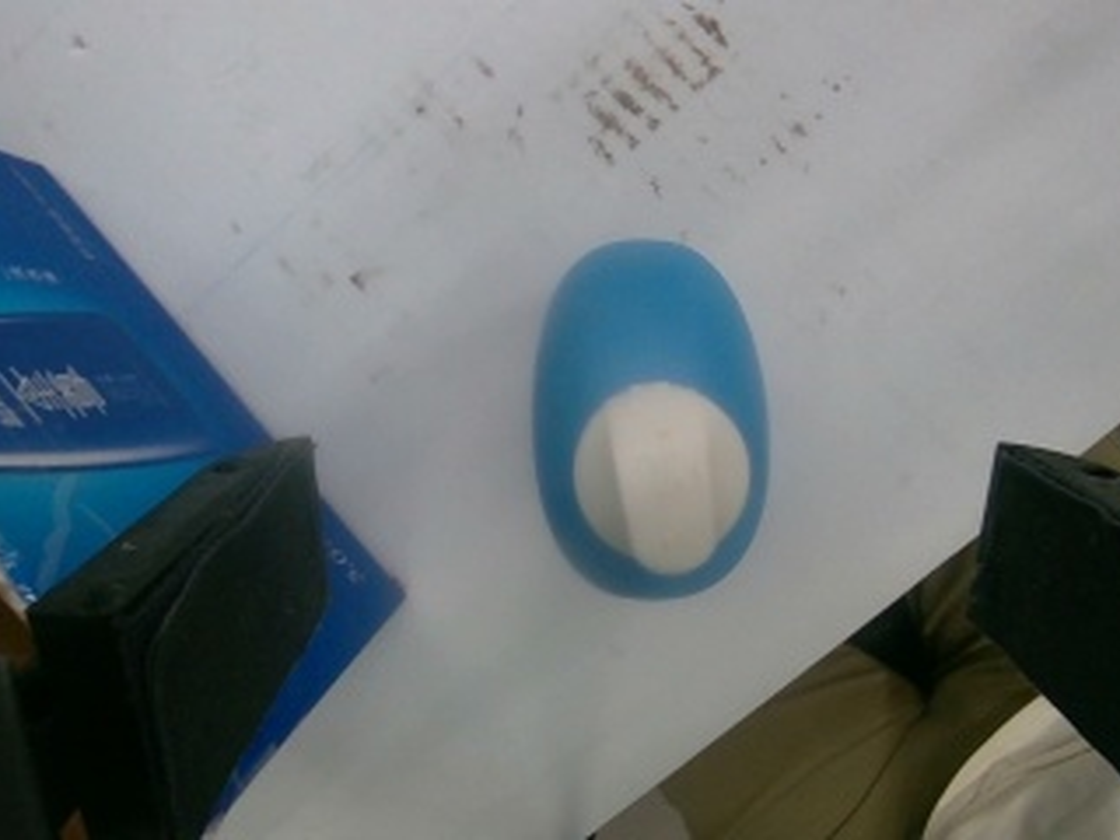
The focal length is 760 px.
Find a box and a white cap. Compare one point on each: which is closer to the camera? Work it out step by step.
Box: pixel (33, 407), depth ≈ 21.5 cm
White cap: pixel (659, 449), depth ≈ 13.5 cm
Compare the depths: 13.5 < 21.5
Answer: white cap
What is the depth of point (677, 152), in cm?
31.8
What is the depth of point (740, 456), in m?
0.14
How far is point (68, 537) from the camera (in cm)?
19.3
